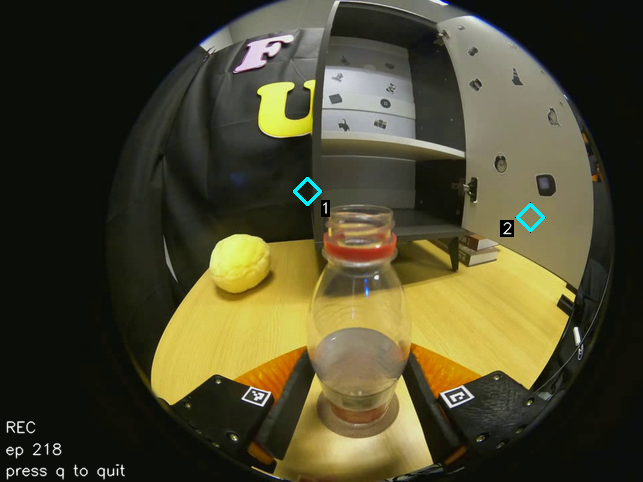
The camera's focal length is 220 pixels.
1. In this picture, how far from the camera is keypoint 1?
~80.8cm.
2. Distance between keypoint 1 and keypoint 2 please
~72.8cm.
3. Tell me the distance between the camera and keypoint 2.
~23.3cm.
